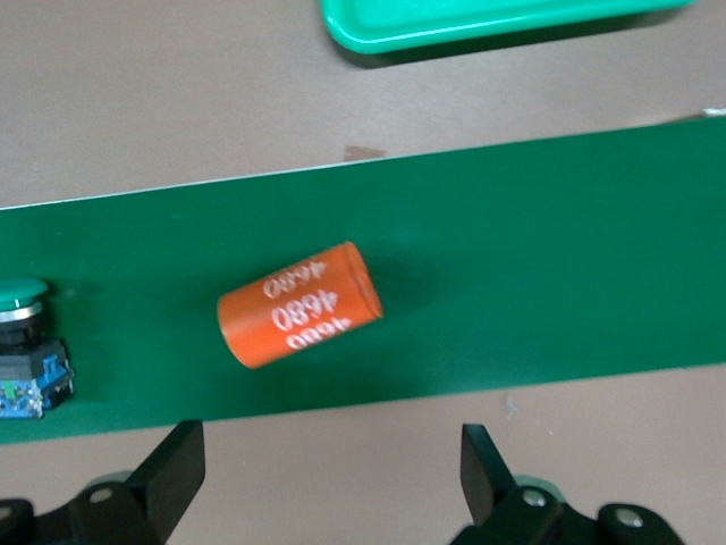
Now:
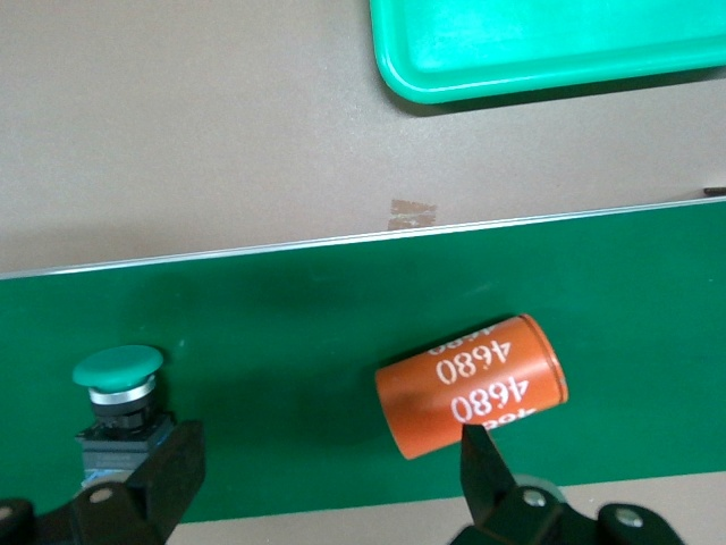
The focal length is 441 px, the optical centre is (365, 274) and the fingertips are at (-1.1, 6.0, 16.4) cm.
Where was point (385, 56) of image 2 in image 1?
[329, 12]
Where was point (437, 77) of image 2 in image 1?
[380, 31]
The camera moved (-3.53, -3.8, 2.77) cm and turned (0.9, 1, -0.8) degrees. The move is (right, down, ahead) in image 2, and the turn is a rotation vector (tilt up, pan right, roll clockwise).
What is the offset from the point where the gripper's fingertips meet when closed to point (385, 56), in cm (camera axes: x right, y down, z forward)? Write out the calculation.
Same point in image 1: (329, 12)
Lens distortion: small
Corrected for the turn = (329, 12) rotated by (-0.9, -1, 0.8) degrees = (325, 20)
Shift in x = 325 − 385 = -60 px
Pixels from centre = 325 − 365 = -40 px
Depth = (focal length × move right − pixels from centre × move ahead) / shift = (441 × (-3.53) − (-40) × 2.77) / (-60) = (-1556.73 − (-110.8)) / (-60) = -1445.93 / (-60) = 24.1 cm
Right of the camera = (x − centre x) × depth / focal length = (385 − 365) × 24.1 / 441 = 1.1 cm
Down from the camera = (y − centre y) × depth / focal length = (56 − 274) × 24.1 / 441 = -11.9 cm
Offset = (right, down, depth) − fingertips = (1.1, -11.9, 24.1) − (-1.1, 6.0, 16.4) = (2.2, -17.9, 7.7) cm
Between the fingers? no
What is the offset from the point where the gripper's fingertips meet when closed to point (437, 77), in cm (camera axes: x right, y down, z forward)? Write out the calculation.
Same point in image 1: (380, 31)
Lens distortion: small
Corrected for the turn = (380, 31) rotated by (-0.9, -1, 0.8) degrees = (376, 40)
Shift in x = 376 − 437 = -61 px
Pixels from centre = 376 − 365 = 11 px
Depth = (focal length × move right − pixels from centre × move ahead) / shift = (441 × (-3.53) − 11 × 2.77) / (-61) = (-1556.73 − 30.47) / (-61) = -1587.2 / (-61) = 26.0 cm
Right of the camera = (x − centre x) × depth / focal length = (437 − 365) × 26.0 / 441 = 4.2 cm
Down from the camera = (y − centre y) × depth / focal length = (77 − 274) × 26.0 / 441 = -11.6 cm
Offset = (right, down, depth) − fingertips = (4.2, -11.6, 26.0) − (-1.1, 6.0, 16.4) = (5.3, -17.6, 9.6) cm
Between the fingers? no
